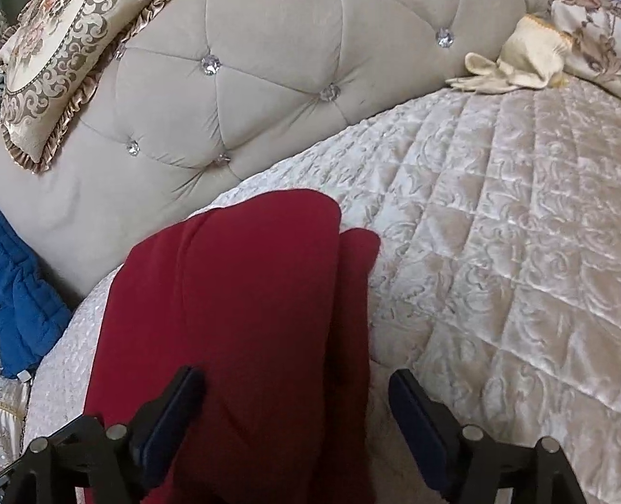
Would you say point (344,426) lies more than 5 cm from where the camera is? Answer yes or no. yes
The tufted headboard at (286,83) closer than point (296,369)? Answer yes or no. no
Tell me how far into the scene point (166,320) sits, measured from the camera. Close to 14.0 cm.
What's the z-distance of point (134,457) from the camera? Roughly 5.2 cm from the viewpoint.
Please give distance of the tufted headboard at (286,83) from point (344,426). roughly 29.5 cm
